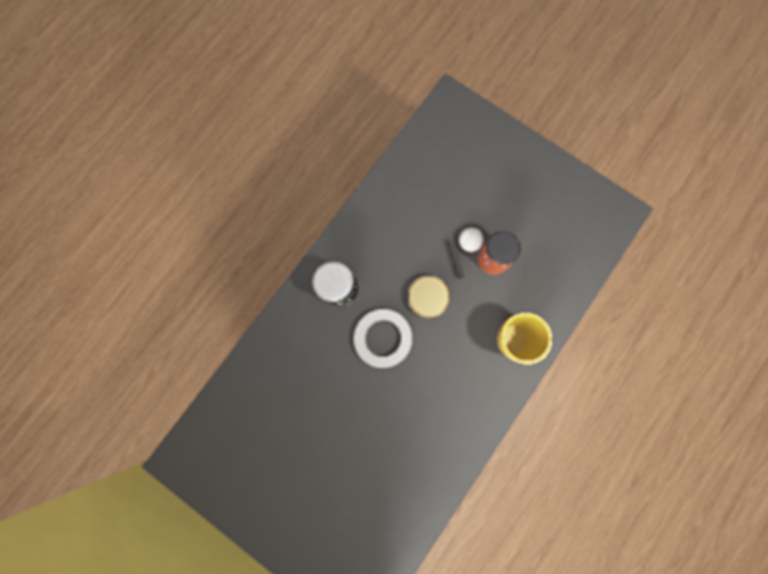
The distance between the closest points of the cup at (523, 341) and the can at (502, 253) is 9 cm.
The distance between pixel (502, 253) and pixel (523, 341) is 21 cm.
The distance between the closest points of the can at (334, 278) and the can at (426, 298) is 10 cm.
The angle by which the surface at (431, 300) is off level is 0 degrees.
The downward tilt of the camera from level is 82 degrees.
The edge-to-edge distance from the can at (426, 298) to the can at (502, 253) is 8 cm.
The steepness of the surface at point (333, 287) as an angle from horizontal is 0 degrees.
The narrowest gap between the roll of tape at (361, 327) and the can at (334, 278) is 4 cm.
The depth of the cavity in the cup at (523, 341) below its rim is 12 cm.
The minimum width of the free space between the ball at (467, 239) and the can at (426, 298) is 8 cm.
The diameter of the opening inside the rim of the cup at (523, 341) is 8 cm.
